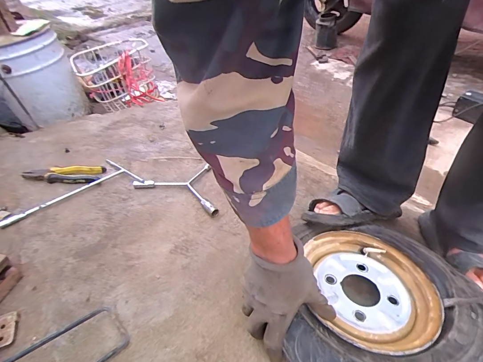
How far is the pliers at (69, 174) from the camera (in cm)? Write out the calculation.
Edges: (21, 173), (105, 173)
Actual size across the line of sight ~ 21.6 cm
Apparent size = 105 - 21 = 84 px
Focal length ~ 290 px
Depth = focal length * actual size / apparent size = 290 * 21.6 / 84 = 74.6 cm
